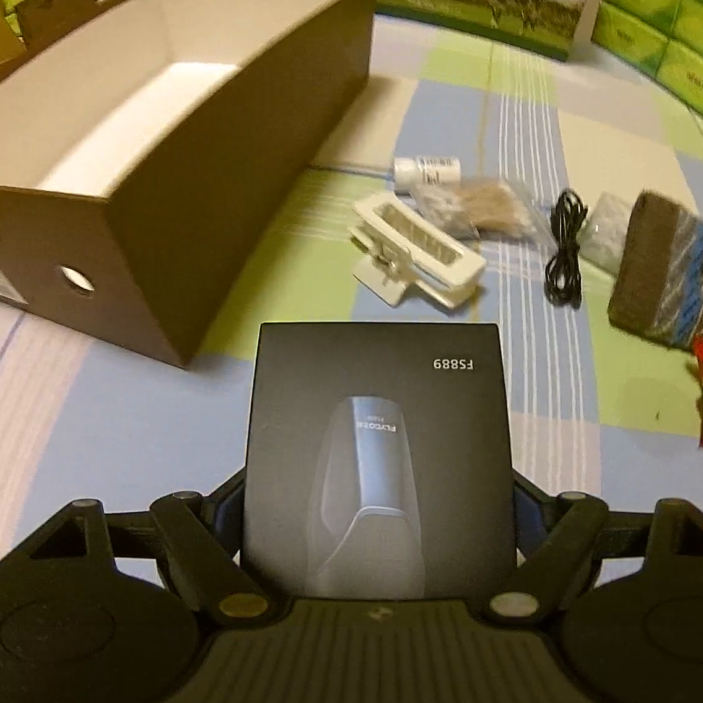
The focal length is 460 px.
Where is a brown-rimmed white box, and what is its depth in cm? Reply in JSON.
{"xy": [176, 155], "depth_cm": 16.1}
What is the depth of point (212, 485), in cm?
20.3
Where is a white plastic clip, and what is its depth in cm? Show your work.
Position in the image: (407, 251)
Edges: (380, 296), (431, 224)
Apparent size = √((431 - 380)² + (296 - 224)²) = 88 px
Actual size ≈ 5.2 cm
Depth = focal length × actual size / apparent size = 460 × 5.2 / 88 = 27.2 cm
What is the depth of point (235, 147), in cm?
20.5
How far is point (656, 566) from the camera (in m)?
0.06
